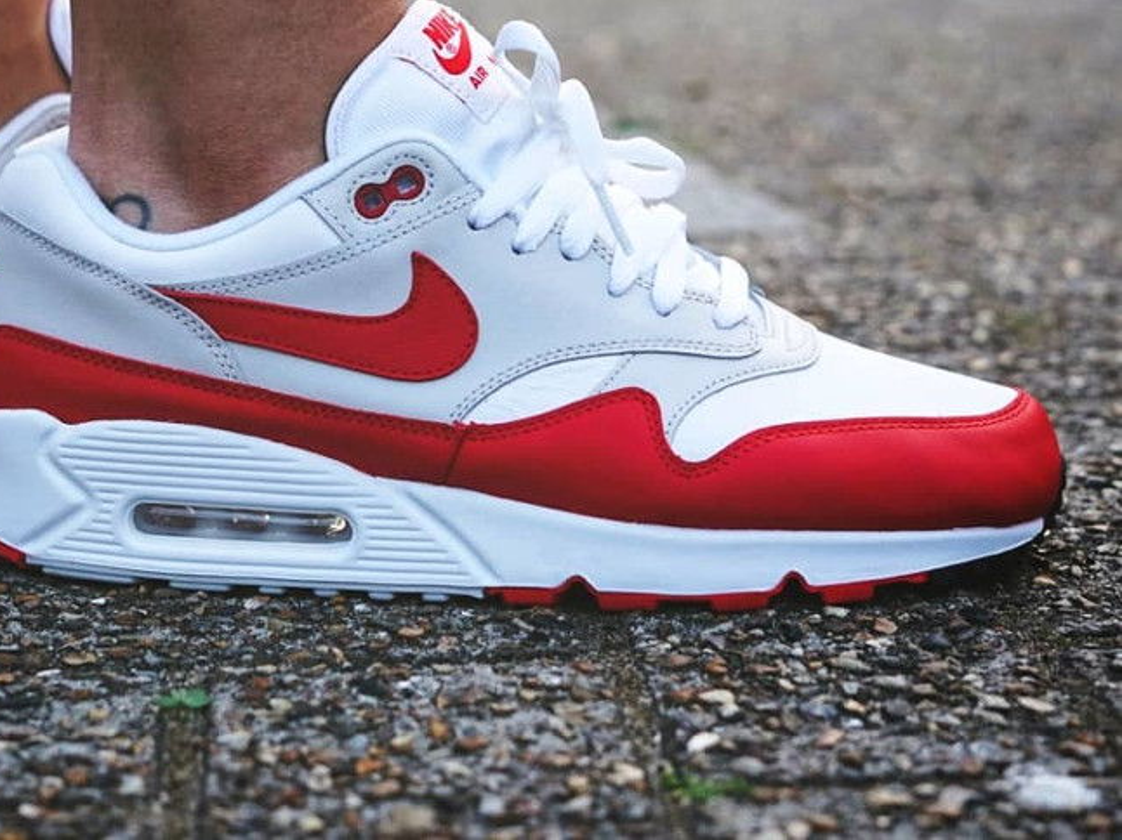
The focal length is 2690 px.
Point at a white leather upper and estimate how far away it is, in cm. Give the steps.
Location: (370, 273)
Edge pixels: (2, 203), (1009, 391)
Span in pixels = sqrt((1009 - 2)^2 + (391 - 203)^2) = 1024 px
Actual span ≈ 27.4 cm
Distance from the camera = focal length * actual span / span in pixels = 2690 * 27.4 / 1024 = 72.0 cm
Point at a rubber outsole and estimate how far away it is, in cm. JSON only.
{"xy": [584, 592], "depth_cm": 72.1}
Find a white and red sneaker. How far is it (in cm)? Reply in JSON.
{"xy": [457, 375], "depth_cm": 71.7}
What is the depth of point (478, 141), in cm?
71.4
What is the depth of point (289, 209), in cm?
70.9
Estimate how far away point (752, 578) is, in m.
0.71
